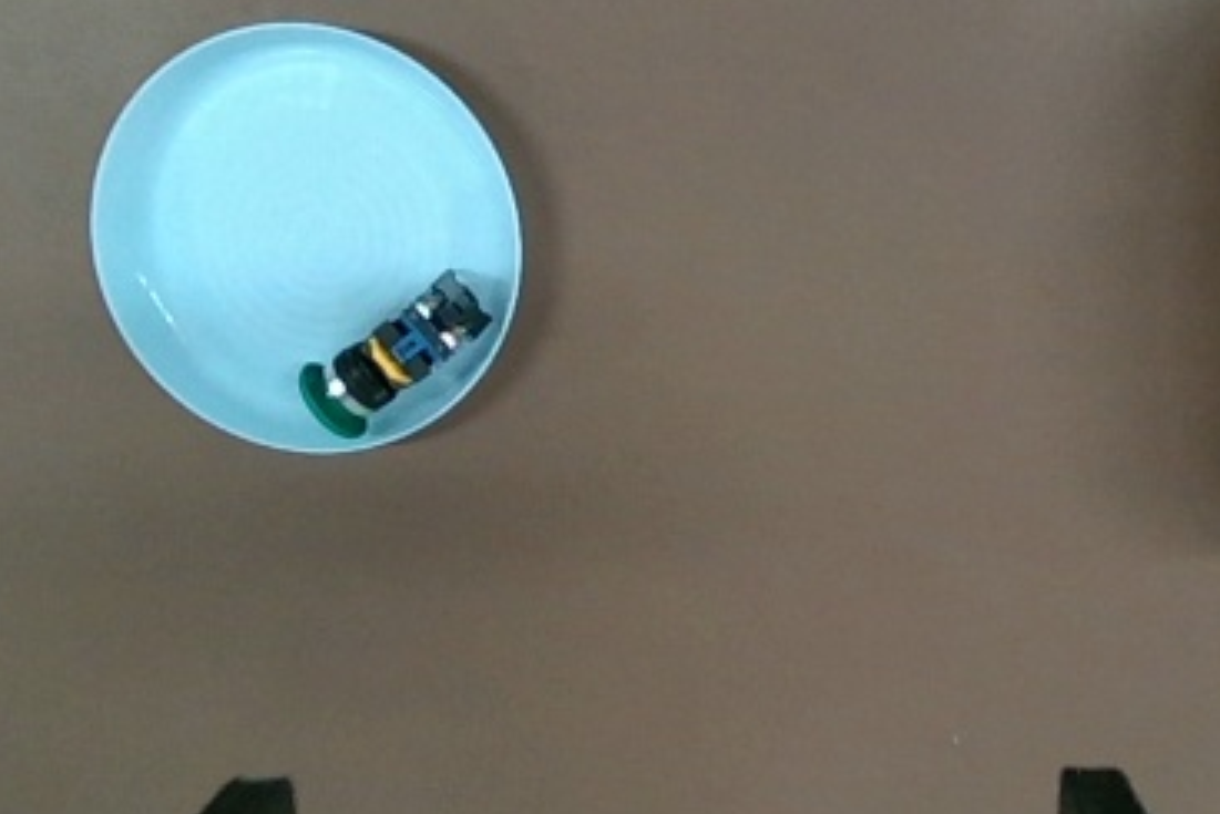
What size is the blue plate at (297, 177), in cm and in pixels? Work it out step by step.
Physical size ≈ 18.4 cm
Opposite edges: (305, 24), (305, 450)
Apparent size = 450 - 24 = 426 px
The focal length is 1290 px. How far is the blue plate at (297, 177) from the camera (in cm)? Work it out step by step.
Depth = focal length × physical size / apparent size = 1290 × 18.4 / 426 = 55.7 cm
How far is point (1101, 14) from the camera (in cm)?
53.3
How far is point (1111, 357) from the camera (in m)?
0.562
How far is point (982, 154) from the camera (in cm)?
54.6
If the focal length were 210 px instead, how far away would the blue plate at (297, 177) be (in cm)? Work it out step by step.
Depth = focal length × physical size / apparent size = 210 × 18.4 / 426 = 9.1 cm
